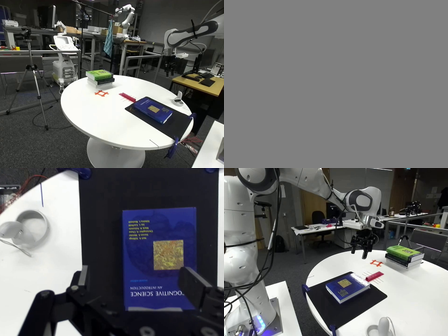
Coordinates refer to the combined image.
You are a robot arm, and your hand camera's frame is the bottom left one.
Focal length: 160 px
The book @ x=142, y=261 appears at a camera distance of 16 inches.
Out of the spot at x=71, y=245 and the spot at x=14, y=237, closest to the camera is the spot at x=14, y=237.
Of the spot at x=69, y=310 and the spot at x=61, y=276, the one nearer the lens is the spot at x=69, y=310.
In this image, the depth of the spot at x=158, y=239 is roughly 16 inches.
